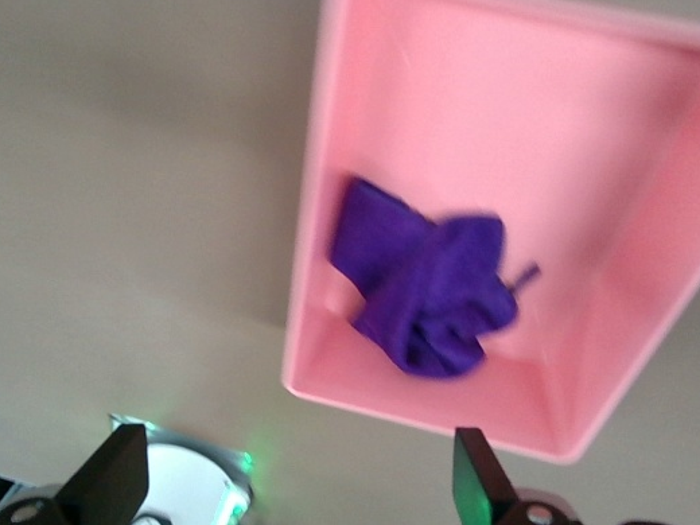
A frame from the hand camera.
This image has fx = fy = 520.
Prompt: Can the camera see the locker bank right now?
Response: No

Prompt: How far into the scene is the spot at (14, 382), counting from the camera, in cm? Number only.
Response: 68.2

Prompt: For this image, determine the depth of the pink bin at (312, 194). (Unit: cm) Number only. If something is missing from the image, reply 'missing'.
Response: 32.4

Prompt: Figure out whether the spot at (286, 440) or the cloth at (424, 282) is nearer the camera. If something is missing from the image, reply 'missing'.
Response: cloth at (424, 282)

